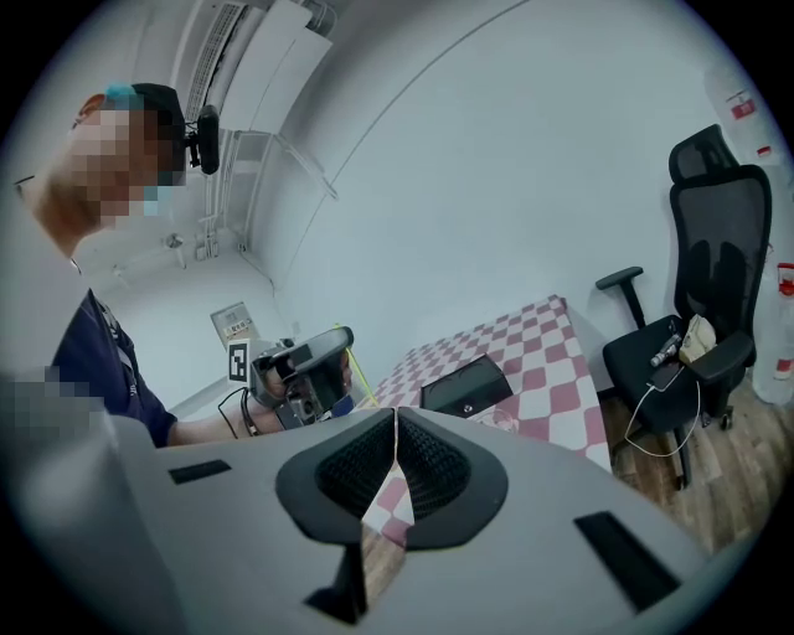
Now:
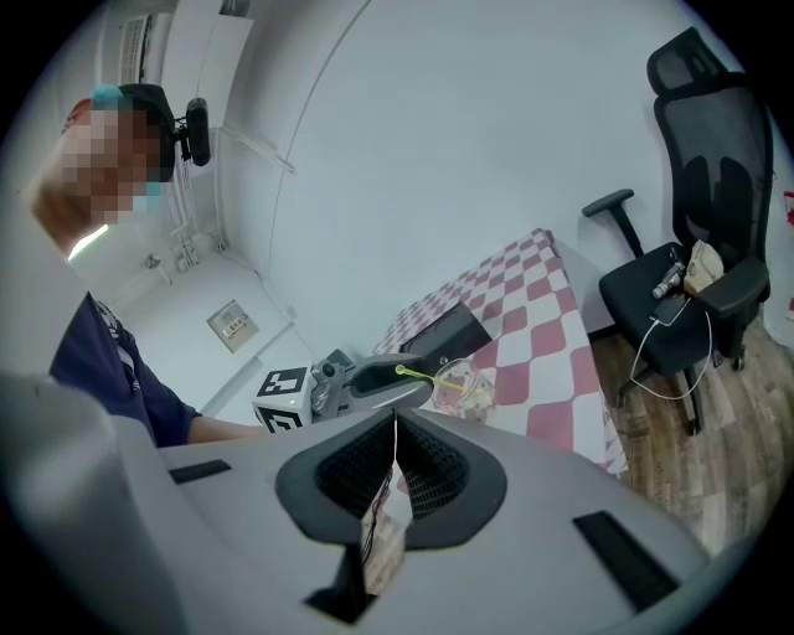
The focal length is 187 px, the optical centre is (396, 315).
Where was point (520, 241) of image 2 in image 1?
[536, 304]
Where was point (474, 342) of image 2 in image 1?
[495, 395]
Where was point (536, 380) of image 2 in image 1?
[555, 432]
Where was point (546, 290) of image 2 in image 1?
[563, 355]
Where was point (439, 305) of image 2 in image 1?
[455, 353]
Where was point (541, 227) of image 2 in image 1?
[557, 294]
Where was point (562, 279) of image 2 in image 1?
[577, 346]
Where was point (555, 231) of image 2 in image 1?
[568, 298]
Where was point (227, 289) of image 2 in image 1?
[238, 290]
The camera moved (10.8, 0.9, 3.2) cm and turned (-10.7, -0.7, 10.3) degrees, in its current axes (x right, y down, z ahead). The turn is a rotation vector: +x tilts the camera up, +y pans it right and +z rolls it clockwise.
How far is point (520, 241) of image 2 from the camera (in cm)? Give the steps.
Same point in image 1: (536, 304)
Lens distortion: too large to triangulate
Estimated depth: about 69.8 cm
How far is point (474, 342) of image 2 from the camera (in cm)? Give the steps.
Same point in image 1: (495, 395)
Lens distortion: too large to triangulate
Estimated depth: about 42.1 cm
